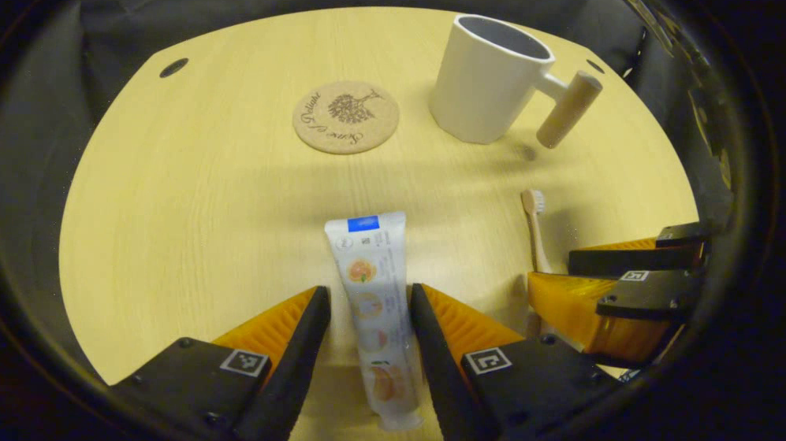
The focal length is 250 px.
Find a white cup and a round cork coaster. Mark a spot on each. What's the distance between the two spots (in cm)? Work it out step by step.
White cup: at (497, 60), depth ~ 11.2 cm
Round cork coaster: at (346, 115), depth ~ 19.8 cm
Difference across the image ~ 9.3 cm
Depth difference = 19.8 - 11.2 = 8.6 cm
Distance = sqrt(difference across the image**2 + depth difference**2) = sqrt(9.3**2 + 8.6**2) = 12.7 cm
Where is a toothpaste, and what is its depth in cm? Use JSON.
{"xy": [367, 237], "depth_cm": 14.1}
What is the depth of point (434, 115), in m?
0.201
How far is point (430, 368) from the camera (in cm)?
7.0
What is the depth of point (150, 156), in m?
0.193
